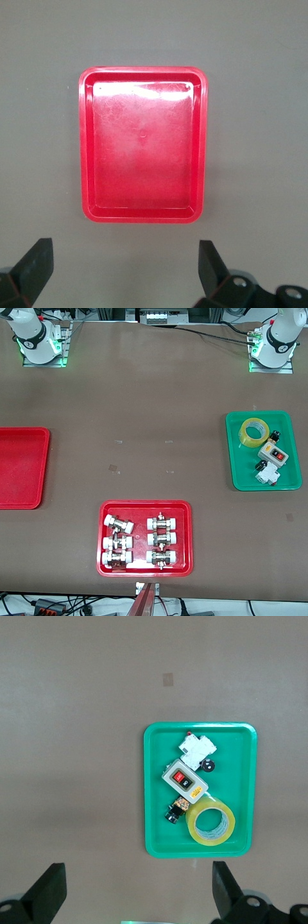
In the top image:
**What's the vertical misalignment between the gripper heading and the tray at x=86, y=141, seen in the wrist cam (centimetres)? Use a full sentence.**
To bring the jaws onto the tray at x=86, y=141 vertically in the wrist view, the gripper should travel 4.7 centimetres up.

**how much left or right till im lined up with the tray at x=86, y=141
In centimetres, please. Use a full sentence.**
In the left-right direction, the tray at x=86, y=141 is displaced from the claw by 10.9 centimetres left.

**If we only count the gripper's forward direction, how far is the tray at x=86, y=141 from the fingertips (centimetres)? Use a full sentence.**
The tray at x=86, y=141 lies ahead of the gripper tips, along the gripper axis, by 37.1 centimetres.

